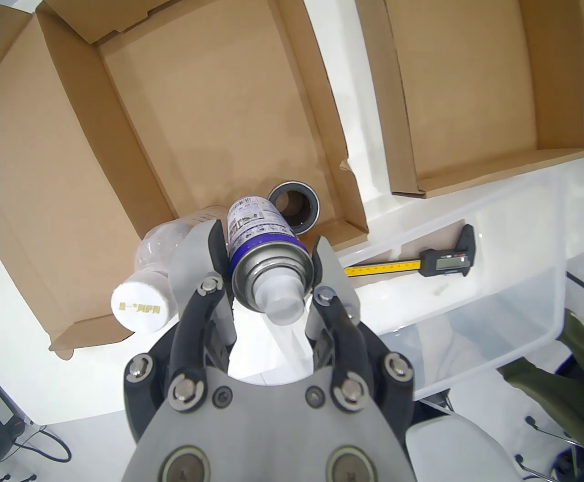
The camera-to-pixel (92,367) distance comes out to 350 mm.
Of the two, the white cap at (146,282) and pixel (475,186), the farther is pixel (475,186).
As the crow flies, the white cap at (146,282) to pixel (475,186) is 290 mm.
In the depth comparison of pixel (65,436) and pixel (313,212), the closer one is pixel (313,212).
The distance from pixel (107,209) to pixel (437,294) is 424 mm.
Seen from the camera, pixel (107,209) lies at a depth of 212 mm.
